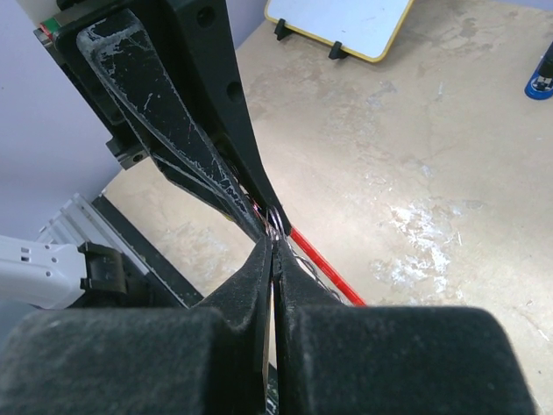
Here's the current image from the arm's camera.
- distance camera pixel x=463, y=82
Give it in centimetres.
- It's roughly 54.4 cm from the lens.
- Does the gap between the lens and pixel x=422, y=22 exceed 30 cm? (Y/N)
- Y
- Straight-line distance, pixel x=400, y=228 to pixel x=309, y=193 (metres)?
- roughly 0.147 m
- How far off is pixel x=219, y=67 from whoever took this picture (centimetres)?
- It's roughly 14.4 cm from the lens.
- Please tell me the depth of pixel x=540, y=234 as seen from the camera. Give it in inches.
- Its depth is about 16.3 in.
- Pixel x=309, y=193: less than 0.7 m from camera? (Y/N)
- Y
